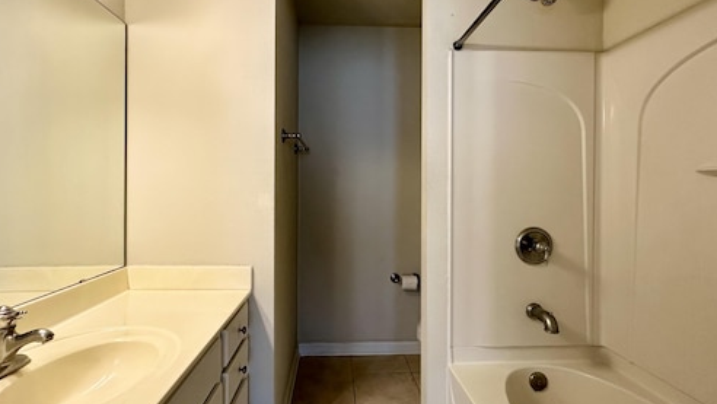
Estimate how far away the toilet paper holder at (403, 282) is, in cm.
225.8
